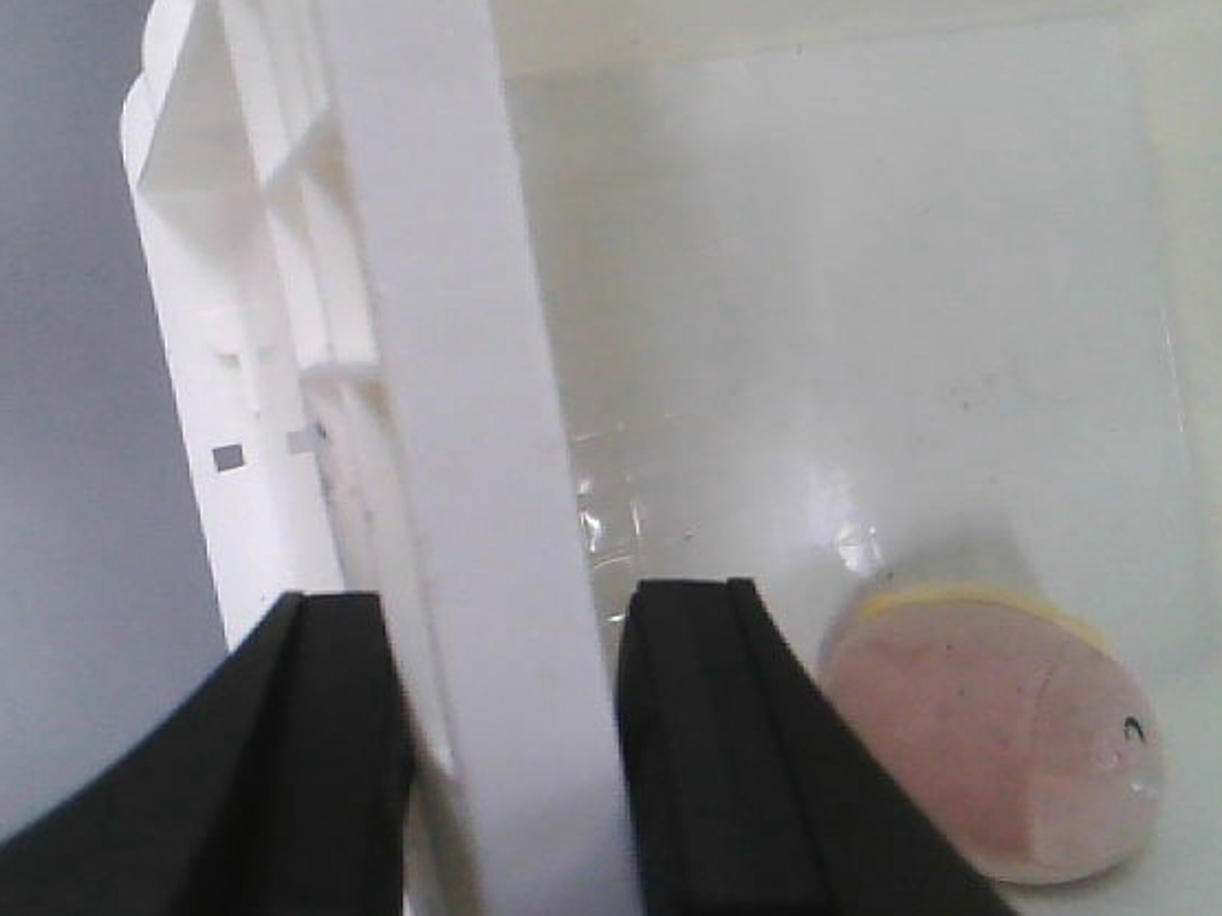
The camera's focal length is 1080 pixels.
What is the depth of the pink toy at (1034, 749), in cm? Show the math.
True size ≈ 9.5 cm
Edge pixels: (897, 593), (1126, 855)
Size in the image = √((1126 - 897)² + (855 - 593)²) = 348 px
Distance from the camera = focal length · true size / size in the image = 1080 · 9.5 / 348 = 29.5 cm
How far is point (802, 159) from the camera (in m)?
0.375
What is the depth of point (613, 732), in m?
0.089
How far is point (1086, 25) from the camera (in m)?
0.400
